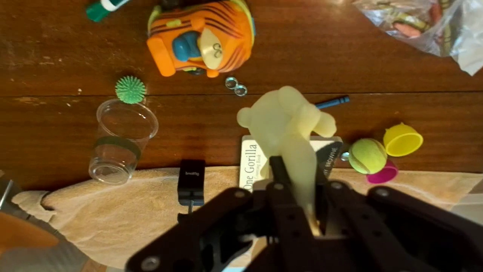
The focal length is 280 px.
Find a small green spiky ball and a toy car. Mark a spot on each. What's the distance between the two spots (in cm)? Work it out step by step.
Small green spiky ball: pixel (129, 85), depth ≈ 38.0 cm
Toy car: pixel (202, 35), depth ≈ 28.7 cm
Gap across the image ≈ 11.8 cm
Depth gap = 38.0 − 28.7 = 9.3 cm
Distance = √(gap across the image² + depth gap²) = √(11.8² + 9.3²) = 15.0 cm
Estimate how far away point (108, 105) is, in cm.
43.3
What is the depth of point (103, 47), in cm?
36.3
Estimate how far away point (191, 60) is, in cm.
32.9
